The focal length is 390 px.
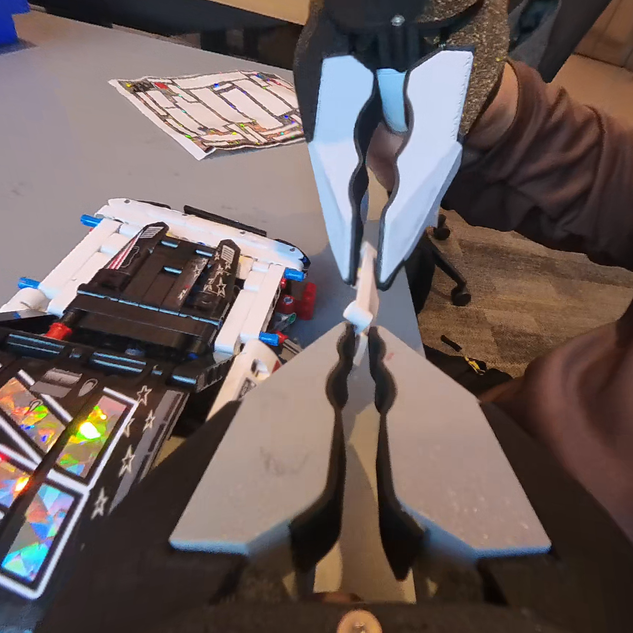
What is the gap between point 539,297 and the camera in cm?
146.2

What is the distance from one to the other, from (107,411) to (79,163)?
283mm

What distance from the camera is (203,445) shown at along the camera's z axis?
0.08m

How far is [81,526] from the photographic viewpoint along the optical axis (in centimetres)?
9.2

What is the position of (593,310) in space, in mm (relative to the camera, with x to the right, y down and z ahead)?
(1123, -18, 1454)

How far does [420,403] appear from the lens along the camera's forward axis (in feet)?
0.29

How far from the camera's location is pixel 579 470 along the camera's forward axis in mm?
154

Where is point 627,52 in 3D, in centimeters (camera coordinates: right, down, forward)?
(366.3, -303.9, 455.2)

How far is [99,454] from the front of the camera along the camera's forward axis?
0.10 m

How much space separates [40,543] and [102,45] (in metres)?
0.56

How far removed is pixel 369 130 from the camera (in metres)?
0.19

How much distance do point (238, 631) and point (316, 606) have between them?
0.40 inches

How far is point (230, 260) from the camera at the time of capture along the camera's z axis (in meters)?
0.19

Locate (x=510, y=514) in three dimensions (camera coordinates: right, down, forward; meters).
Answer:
(0.035, 0.035, 0.061)

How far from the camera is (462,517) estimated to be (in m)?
0.06

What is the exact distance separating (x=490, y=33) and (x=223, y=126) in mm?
294

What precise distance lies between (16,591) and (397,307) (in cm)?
22.8
